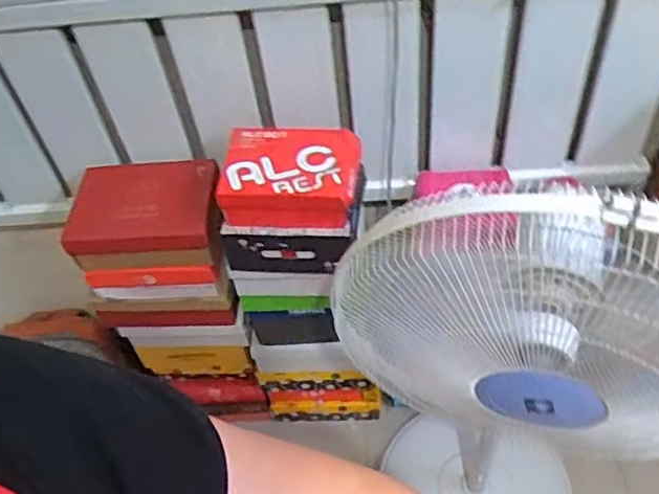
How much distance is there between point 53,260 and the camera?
1448mm

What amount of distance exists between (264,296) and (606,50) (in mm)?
736

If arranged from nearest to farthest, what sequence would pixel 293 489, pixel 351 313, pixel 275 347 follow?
pixel 293 489 → pixel 351 313 → pixel 275 347

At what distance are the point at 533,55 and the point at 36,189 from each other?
0.96 m

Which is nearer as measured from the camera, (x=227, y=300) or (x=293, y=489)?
(x=293, y=489)

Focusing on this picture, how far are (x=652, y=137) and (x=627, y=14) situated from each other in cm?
26.5

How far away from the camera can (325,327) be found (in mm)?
1340

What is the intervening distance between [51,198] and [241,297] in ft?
1.43

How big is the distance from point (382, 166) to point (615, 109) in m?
0.44

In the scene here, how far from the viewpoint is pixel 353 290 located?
0.71 meters

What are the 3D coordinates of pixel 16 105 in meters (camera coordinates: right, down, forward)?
(-0.541, -0.245, 1.151)

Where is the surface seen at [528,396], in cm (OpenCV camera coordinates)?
(21.1, 15.8, 69.5)

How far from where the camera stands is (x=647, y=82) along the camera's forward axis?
1158 mm

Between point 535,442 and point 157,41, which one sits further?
point 535,442

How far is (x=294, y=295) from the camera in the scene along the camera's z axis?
1.22 meters

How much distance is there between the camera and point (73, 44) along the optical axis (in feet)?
3.46

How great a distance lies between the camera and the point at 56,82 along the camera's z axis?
1.10 metres

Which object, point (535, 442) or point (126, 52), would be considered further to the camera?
point (535, 442)

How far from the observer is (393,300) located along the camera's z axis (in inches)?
27.72

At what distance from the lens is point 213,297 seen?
4.065 ft

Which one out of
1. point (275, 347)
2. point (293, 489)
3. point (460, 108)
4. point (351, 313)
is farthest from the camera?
point (275, 347)

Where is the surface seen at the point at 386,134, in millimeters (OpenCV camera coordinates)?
(105, -209, 1227)

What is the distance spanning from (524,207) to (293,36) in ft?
2.02
